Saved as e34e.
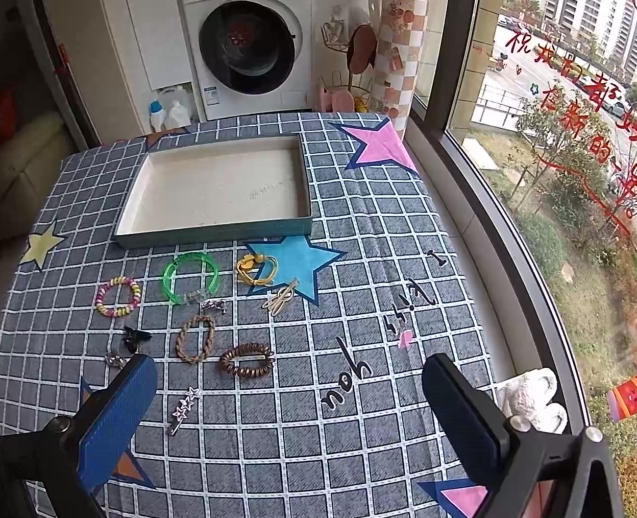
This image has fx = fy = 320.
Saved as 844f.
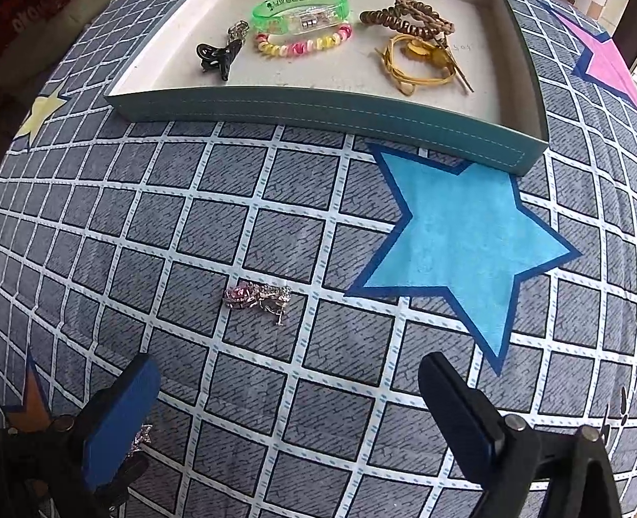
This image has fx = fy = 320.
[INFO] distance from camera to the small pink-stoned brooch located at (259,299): 151 mm.
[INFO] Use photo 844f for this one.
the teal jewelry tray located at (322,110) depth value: 155 mm.
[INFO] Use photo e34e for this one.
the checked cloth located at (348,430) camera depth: 292 mm.
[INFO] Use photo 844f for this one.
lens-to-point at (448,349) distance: 135 mm.
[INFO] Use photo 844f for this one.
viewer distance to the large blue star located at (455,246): 148 mm.
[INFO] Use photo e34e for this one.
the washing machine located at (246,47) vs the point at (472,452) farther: The washing machine located at (246,47).
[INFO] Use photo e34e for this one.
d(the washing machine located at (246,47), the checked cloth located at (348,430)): 1465 mm.
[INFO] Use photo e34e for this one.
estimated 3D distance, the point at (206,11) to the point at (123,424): 1573 mm.
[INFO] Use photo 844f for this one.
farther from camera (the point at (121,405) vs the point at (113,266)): The point at (113,266).
